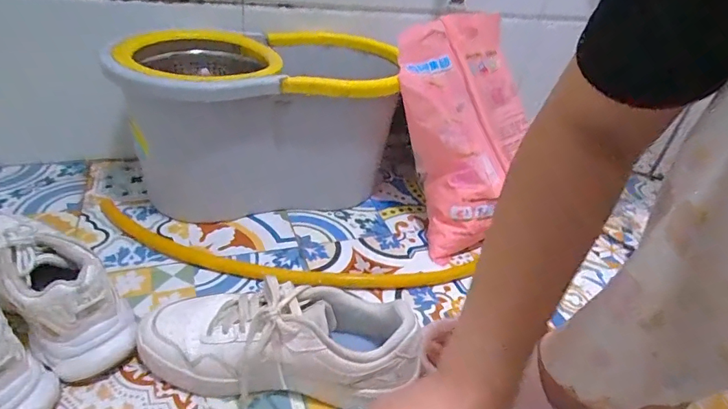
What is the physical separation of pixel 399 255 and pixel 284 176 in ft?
0.693

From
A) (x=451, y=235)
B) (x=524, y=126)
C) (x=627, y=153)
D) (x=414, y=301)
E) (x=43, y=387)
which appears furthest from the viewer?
(x=524, y=126)

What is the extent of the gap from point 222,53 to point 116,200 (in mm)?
282

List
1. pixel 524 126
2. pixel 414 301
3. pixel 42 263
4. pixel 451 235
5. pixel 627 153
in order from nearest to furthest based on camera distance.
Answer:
pixel 627 153 → pixel 42 263 → pixel 414 301 → pixel 451 235 → pixel 524 126

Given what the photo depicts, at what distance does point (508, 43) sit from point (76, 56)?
2.546 feet

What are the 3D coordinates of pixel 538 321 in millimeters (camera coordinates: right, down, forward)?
(126, 85, 339)

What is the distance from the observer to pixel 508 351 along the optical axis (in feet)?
1.101

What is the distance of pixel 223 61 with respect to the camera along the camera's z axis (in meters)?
0.711

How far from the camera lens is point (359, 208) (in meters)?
0.750

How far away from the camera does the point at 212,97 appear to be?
531mm

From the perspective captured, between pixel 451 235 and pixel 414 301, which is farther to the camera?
pixel 451 235

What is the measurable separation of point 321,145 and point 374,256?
18.3cm

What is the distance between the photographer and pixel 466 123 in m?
0.672

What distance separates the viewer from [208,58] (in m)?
0.704

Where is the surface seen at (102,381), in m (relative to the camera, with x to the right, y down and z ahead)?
(-0.261, 0.177, 0.443)

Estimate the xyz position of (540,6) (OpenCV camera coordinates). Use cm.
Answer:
(34.4, -38.7, 89.9)

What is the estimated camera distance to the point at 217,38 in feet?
2.304

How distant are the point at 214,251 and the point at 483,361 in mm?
411

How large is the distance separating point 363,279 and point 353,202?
0.197 meters

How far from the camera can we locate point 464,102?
68.6 centimetres

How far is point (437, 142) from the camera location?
2.069 feet

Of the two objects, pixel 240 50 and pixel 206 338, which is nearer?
pixel 206 338

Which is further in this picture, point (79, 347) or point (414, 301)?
point (414, 301)
